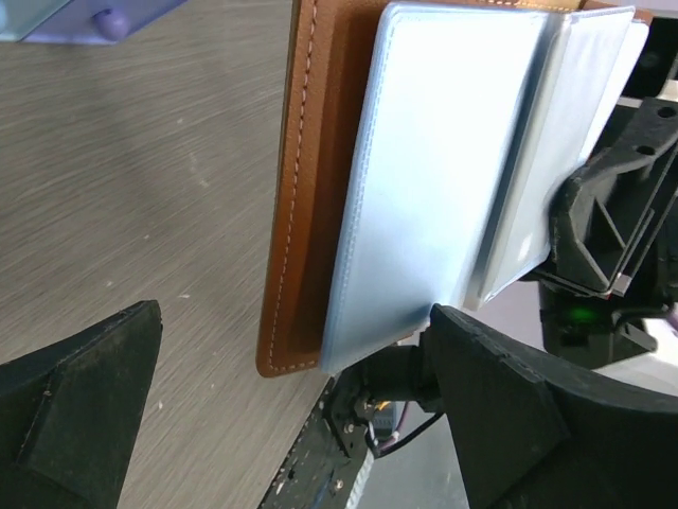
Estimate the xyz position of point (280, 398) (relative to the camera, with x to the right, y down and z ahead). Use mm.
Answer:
(-53, 128, 403)

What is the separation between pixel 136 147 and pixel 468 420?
283 mm

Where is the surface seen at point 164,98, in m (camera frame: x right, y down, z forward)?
(-0.134, -0.120, 0.340)

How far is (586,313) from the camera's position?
339 millimetres

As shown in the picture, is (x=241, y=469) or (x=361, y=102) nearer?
(x=361, y=102)

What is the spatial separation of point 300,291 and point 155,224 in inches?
9.18

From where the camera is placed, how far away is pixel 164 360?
11.83 inches

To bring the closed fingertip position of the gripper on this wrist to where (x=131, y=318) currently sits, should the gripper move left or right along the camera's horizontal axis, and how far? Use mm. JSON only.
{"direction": "left", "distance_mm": 41}

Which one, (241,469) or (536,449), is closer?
(536,449)

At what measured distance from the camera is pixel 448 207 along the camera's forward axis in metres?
0.13

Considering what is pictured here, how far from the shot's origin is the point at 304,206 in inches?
4.11

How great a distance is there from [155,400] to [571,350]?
0.29 meters

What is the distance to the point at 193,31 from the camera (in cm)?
38.3

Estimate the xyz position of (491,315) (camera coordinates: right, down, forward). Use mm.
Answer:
(246, 100, 768)

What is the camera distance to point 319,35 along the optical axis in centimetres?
9.0

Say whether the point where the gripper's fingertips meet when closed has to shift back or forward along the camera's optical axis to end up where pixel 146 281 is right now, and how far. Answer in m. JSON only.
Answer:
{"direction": "forward", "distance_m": 0.149}

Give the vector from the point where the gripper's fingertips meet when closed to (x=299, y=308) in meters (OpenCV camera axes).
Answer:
(0.005, -0.005, -0.031)

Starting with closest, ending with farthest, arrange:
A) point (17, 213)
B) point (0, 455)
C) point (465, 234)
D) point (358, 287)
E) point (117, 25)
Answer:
point (0, 455) < point (358, 287) < point (465, 234) < point (17, 213) < point (117, 25)

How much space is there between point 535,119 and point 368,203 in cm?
6.3

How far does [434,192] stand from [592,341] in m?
0.28

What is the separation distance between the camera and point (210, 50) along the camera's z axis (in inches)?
15.75

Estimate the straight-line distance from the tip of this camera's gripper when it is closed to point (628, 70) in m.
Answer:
0.15

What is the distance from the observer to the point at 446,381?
0.14 metres

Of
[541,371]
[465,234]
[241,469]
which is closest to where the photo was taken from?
[541,371]

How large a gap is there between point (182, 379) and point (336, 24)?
0.920 feet

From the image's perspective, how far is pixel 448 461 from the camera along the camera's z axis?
2.280 ft

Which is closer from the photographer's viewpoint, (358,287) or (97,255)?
(358,287)
